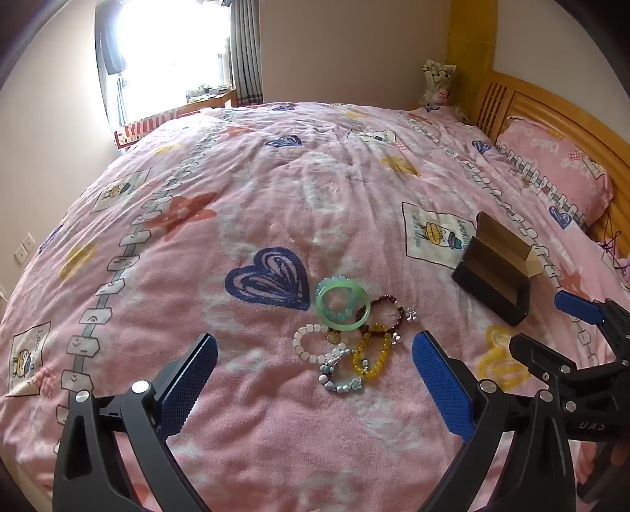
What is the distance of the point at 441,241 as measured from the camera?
425 millimetres

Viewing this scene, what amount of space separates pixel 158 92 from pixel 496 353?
3204mm

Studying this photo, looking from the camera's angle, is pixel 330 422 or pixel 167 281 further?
pixel 167 281

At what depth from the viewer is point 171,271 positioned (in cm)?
34.7

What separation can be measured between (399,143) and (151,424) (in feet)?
3.093

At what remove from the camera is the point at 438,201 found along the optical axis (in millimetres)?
511

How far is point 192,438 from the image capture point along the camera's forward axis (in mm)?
199

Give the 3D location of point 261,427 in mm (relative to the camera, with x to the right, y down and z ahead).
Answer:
(-57, 169, 220)

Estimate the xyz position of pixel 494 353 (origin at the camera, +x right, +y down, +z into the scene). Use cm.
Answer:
(26.6, 12.1, 26.8)

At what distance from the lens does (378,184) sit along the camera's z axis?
54.3cm

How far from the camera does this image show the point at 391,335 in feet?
0.999

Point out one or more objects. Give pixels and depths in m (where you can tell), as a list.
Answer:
- white bead bracelet (309, 345)
- dark red bead bracelet (388, 311)
- wooden headboard (520, 99)
- light green bead bracelet (321, 290)
- pink printed bedspread (276, 189): 0.511 m
- blue-grey flower-bead bracelet (339, 380)

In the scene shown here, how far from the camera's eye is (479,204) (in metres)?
0.511

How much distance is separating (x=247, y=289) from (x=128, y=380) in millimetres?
224

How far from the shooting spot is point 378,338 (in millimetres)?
304

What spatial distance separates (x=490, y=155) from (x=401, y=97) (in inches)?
43.26

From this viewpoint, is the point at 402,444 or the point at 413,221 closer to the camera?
the point at 402,444

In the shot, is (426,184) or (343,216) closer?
(343,216)
